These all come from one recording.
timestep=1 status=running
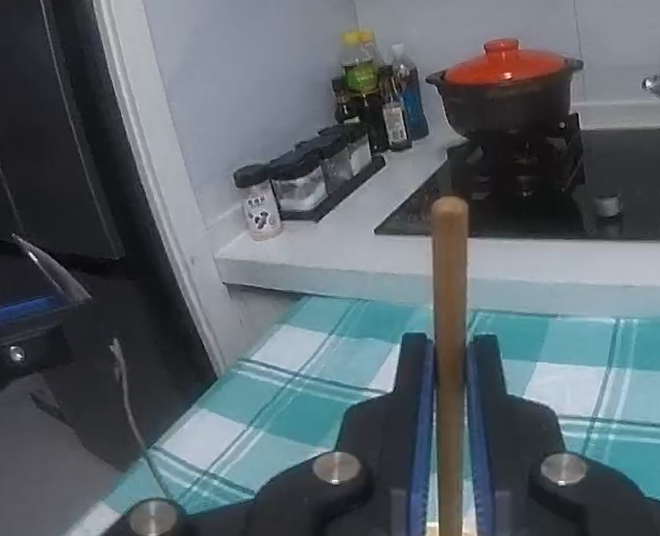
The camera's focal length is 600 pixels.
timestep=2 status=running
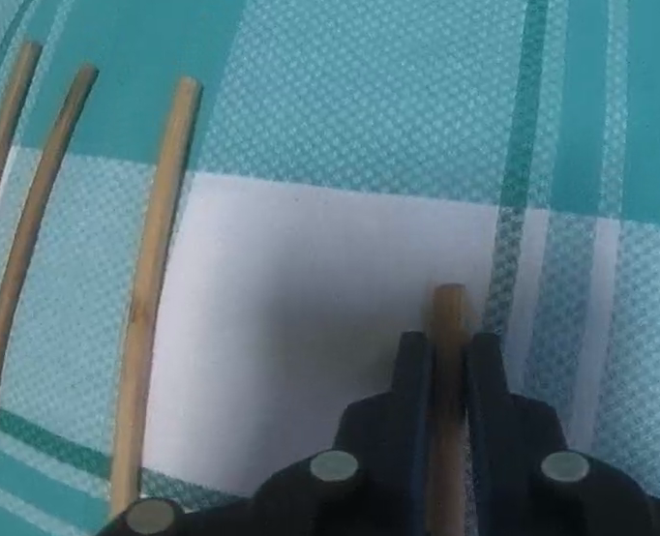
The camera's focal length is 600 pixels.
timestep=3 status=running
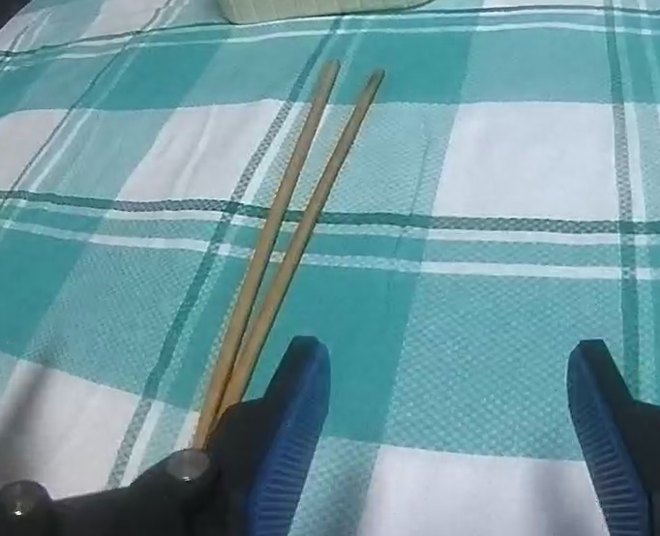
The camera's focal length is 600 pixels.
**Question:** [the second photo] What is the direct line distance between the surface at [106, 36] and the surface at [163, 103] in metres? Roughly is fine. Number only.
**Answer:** 0.04

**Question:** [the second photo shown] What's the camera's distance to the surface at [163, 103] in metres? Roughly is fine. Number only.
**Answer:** 0.16

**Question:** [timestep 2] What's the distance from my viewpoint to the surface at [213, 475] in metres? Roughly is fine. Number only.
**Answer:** 0.13

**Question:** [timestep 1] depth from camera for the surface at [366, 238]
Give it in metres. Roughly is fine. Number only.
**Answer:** 0.87

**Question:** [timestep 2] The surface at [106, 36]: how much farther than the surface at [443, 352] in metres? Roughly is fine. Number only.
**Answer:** 0.04

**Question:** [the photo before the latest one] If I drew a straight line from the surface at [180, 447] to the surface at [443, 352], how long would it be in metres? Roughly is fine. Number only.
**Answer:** 0.07

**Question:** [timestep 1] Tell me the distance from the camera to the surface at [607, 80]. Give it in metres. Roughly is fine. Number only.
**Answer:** 1.02

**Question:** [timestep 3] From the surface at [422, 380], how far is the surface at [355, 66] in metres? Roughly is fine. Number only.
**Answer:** 0.20

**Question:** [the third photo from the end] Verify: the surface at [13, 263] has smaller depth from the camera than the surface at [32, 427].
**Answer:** Yes.

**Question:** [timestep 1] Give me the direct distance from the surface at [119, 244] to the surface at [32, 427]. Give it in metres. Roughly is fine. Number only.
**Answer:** 1.45

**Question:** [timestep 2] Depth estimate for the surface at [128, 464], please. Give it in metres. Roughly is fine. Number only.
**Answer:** 0.14

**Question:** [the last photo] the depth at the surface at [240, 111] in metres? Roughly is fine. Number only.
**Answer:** 0.32

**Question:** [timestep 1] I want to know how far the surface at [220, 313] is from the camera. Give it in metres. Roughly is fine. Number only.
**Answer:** 0.97

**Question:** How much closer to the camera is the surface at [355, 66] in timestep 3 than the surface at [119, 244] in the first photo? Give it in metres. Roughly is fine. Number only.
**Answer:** 0.67

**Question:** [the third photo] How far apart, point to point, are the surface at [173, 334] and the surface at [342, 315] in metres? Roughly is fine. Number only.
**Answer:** 0.07

